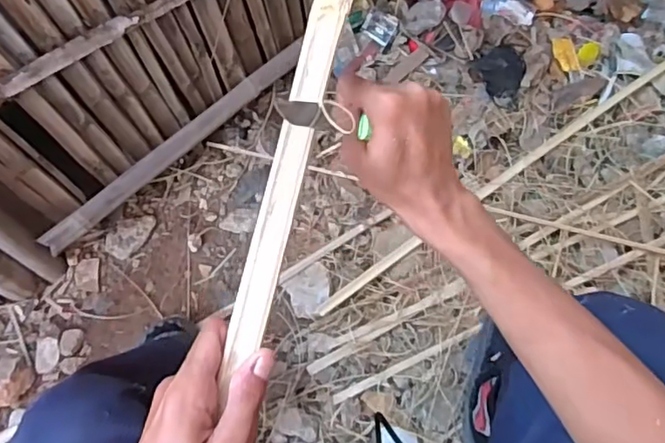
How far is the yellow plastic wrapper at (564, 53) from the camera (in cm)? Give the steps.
Edges: (560, 37), (570, 73)
Actual size ≈ 8.0 cm
Size in pixels = √((570 - 560)² + (73 - 37)²) = 37 px
Focal length ≈ 560 px
Distance from the camera = focal length · actual size / size in pixels = 560 · 8.0 / 37 = 121.1 cm
